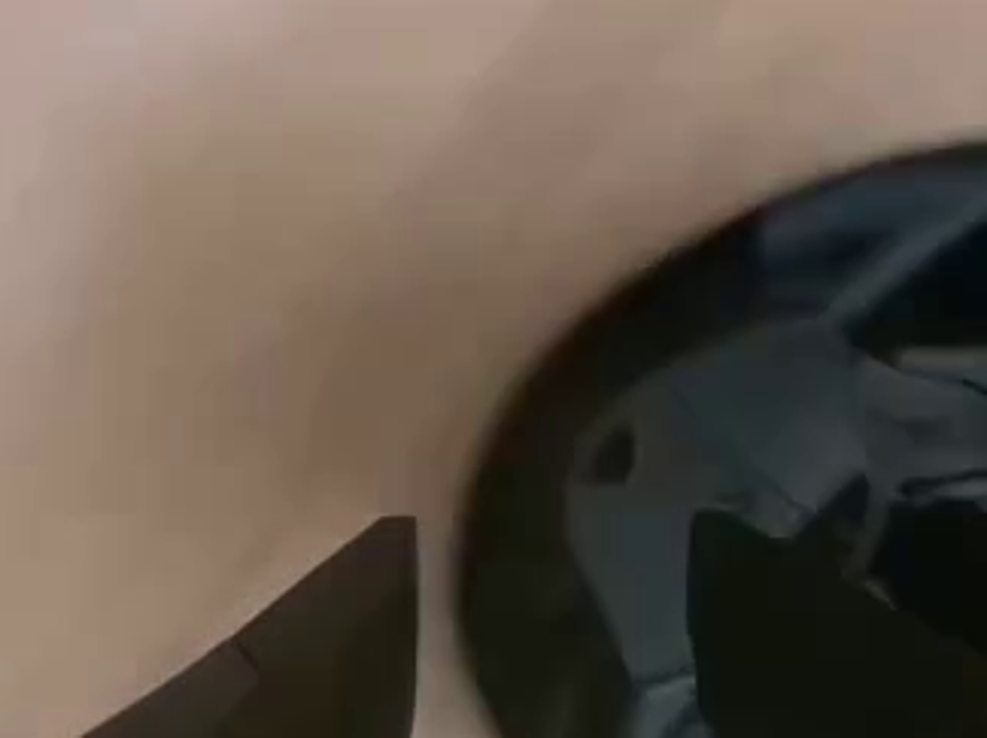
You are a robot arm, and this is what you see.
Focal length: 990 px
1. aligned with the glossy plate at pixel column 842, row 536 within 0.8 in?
no
